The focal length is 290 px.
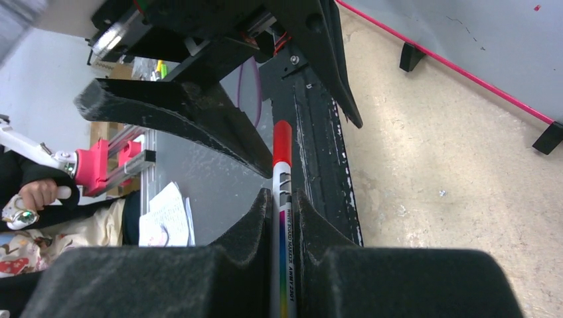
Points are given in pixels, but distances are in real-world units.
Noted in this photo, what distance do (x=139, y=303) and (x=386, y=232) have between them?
321 mm

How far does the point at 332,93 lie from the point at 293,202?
0.065m

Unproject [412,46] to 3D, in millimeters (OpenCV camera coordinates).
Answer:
(131, -122, 298)

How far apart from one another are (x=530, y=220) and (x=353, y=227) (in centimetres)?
16.7

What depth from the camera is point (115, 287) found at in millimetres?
32

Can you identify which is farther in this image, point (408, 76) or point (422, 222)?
point (408, 76)

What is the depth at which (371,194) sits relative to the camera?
339mm

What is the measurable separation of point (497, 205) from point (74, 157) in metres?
1.018

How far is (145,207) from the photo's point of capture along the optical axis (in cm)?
71.6

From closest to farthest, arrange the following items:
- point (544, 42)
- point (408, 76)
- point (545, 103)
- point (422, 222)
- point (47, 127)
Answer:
1. point (544, 42)
2. point (545, 103)
3. point (422, 222)
4. point (408, 76)
5. point (47, 127)

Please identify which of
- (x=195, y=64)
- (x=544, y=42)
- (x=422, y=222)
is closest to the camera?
(x=195, y=64)

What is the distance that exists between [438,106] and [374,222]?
14.4 cm

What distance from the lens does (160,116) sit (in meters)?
0.152

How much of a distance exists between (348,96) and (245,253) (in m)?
0.115

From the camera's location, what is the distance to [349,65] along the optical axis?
15.06 inches

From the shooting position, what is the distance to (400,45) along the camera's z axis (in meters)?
0.339

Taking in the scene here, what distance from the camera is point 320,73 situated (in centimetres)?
14.6

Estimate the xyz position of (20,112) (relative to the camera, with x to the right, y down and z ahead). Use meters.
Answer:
(-1.905, -0.360, 2.039)

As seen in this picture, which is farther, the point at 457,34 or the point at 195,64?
the point at 457,34

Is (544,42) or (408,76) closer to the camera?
(544,42)

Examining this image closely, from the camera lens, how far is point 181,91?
166 millimetres

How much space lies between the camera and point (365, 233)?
0.336m

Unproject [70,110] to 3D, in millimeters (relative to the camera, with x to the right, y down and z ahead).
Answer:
(-1705, -413, 2247)
